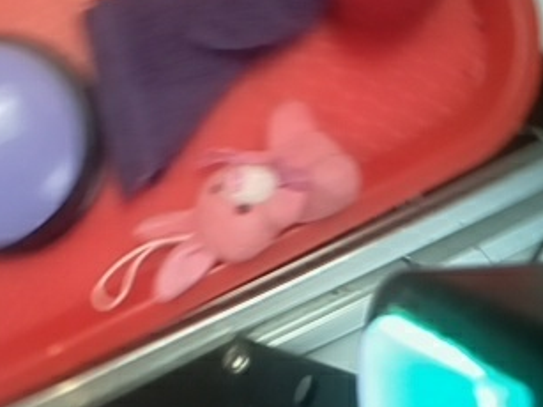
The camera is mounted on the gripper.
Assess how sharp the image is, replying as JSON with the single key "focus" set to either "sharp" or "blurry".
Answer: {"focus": "blurry"}
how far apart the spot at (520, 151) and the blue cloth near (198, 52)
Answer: 14 centimeters.
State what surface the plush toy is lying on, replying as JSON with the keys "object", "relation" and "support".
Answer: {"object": "plush toy", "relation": "on", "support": "red tray"}
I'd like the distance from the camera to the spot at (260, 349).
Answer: 23 centimeters.
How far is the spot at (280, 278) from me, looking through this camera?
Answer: 23 centimeters.
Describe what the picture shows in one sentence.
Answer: A red tray holds a pink plush toy with a loop, a dark purple cloth, a rounded lavender object with a black rim and a rounded red object, with a glowing teal light in the lower right corner.
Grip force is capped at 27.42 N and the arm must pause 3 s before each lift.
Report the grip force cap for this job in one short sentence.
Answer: The grip force cap is 27.42 N.
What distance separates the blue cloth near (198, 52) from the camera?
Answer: 22 centimeters.
